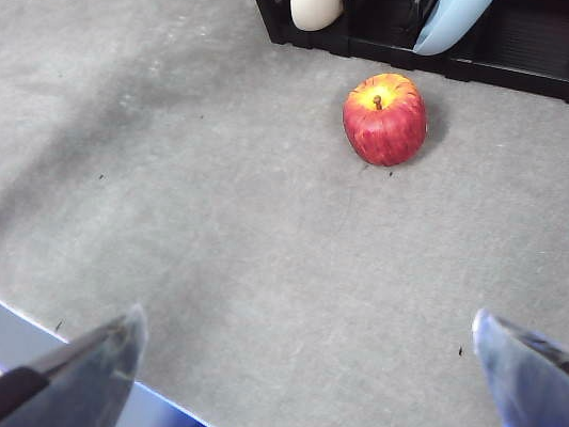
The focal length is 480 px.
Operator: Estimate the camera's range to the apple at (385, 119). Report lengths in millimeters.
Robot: 382 millimeters.
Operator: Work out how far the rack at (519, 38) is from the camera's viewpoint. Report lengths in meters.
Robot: 0.458 meters.
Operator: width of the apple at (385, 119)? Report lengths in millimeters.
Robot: 67 millimeters.
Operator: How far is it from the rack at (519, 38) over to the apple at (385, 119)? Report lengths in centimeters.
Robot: 18.3 centimeters.
